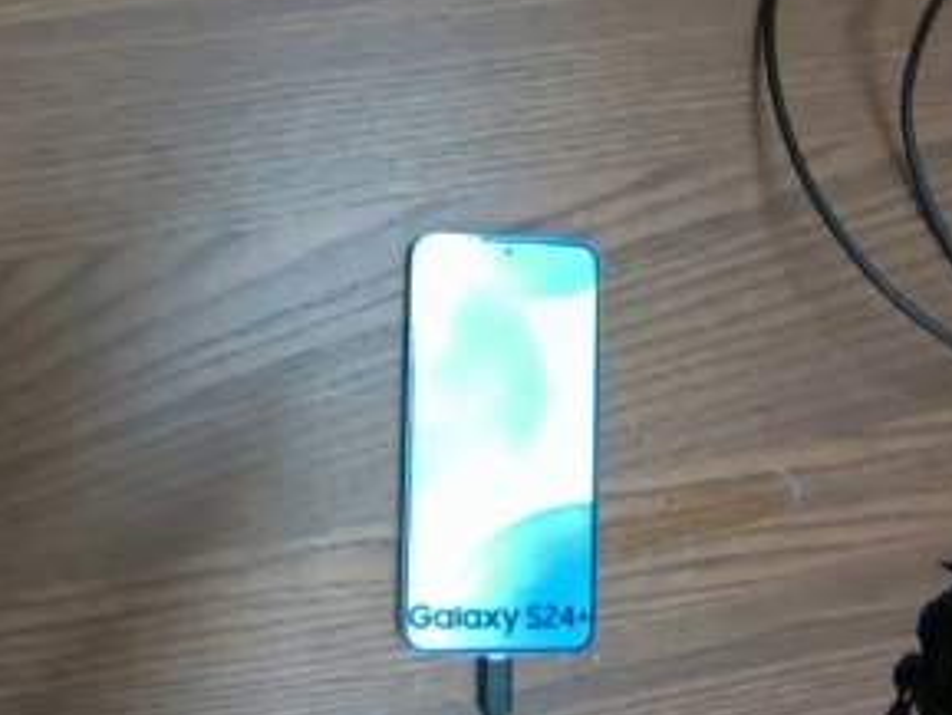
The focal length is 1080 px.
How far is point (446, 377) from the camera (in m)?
0.411
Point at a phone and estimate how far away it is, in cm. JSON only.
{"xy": [502, 426], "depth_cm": 41.2}
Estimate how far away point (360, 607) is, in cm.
40.7
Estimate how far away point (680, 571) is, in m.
0.426
